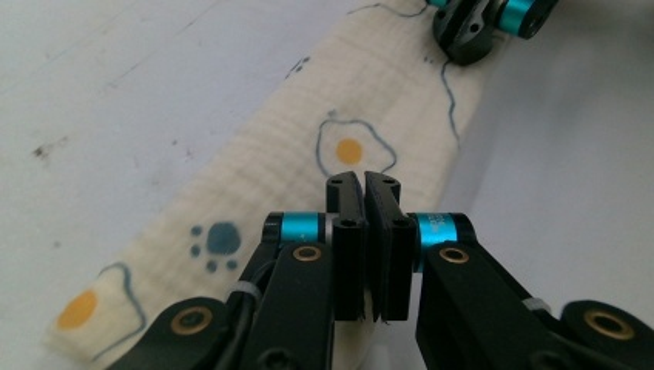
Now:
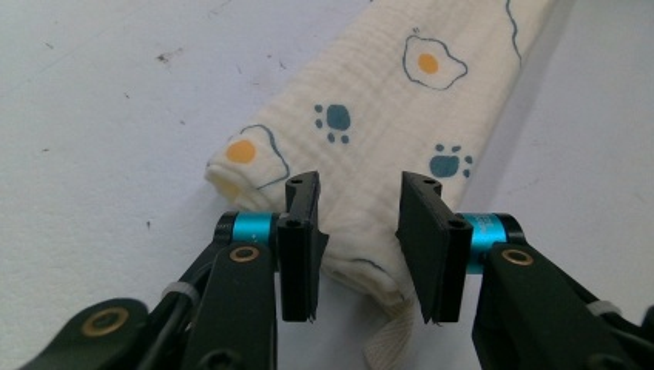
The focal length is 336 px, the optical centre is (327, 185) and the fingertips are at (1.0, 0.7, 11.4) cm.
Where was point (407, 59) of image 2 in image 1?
[322, 150]
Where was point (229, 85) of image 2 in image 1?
[121, 186]
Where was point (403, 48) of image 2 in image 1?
[315, 138]
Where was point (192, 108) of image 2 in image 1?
[71, 223]
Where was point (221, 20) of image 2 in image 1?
[120, 96]
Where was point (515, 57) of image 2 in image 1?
[453, 138]
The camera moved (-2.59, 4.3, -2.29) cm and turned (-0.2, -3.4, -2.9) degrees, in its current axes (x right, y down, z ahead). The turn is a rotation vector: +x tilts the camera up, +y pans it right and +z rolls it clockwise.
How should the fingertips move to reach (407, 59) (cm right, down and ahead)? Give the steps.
In image 1: (322, 150)
Lens distortion: small
Without the rotation = (322, 150) rotated by (0.2, 3.4, 2.9) degrees = (344, 149)
Shift in y = 149 - 59 = 90 px
Pixels from centre = 149 - 185 = -36 px
Depth = (focal length * move down - pixels from centre * move ahead) / shift = (336 * 4.3 - (-36) * (-2.29)) / 90 = (1444.8 - 82.44) / 90 = 1362.36 / 90 = 15.1 cm
Right of the camera = (x - centre x) * depth / focal length = (407 - 327) * 15.1 / 336 = 3.6 cm
Down from the camera = (y - centre y) * depth / focal length = (59 - 185) * 15.1 / 336 = -5.7 cm
Offset = (right, down, depth) - fingertips = (3.6, -5.7, 15.1) - (1.0, 0.7, 11.4) = (2.6, -6.4, 3.7) cm
Between the fingers? no
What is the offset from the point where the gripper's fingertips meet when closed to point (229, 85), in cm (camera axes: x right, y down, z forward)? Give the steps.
In image 1: (121, 186)
Lens distortion: small
Without the rotation = (121, 186) rotated by (0.2, 3.4, 2.9) degrees = (148, 175)
Shift in y = 175 - 85 = 90 px
Pixels from centre = 175 - 185 = -10 px
Depth = (focal length * move down - pixels from centre * move ahead) / shift = (336 * 4.3 - (-10) * (-2.29)) / 90 = (1444.8 - 22.9) / 90 = 1421.9 / 90 = 15.8 cm
Right of the camera = (x - centre x) * depth / focal length = (229 - 327) * 15.8 / 336 = -4.6 cm
Down from the camera = (y - centre y) * depth / focal length = (85 - 185) * 15.8 / 336 = -4.7 cm
Offset = (right, down, depth) - fingertips = (-4.6, -4.7, 15.8) - (1.0, 0.7, 11.4) = (-5.6, -5.4, 4.4) cm
Between the fingers? no
